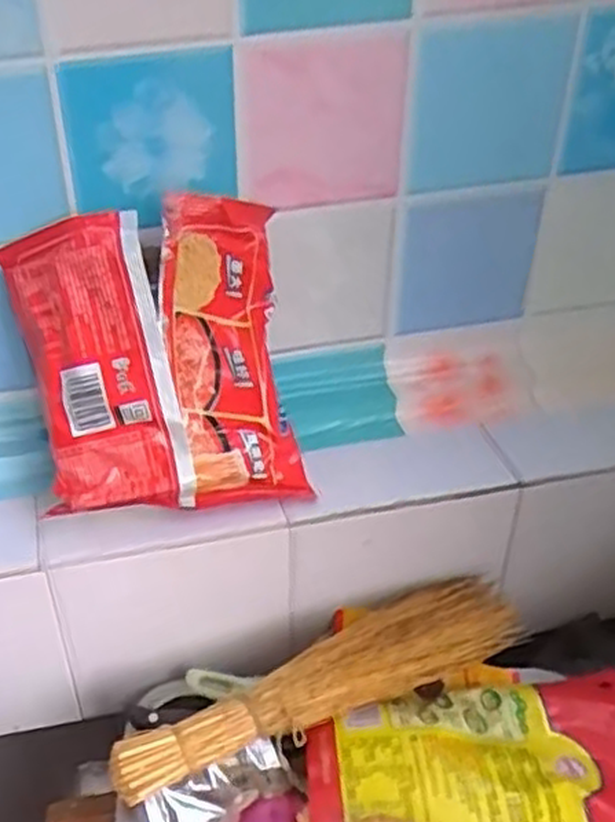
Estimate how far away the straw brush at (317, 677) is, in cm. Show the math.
Edge pixels: (108, 764), (506, 602)
True size parallel to the image plane ≈ 26.1 cm
Size in pixels = √((506 - 108)² + (764 - 602)²) = 430 px
Focal length ≈ 840 px
Distance = focal length × true size / size in pixels = 840 × 26.1 / 430 = 51.0 cm
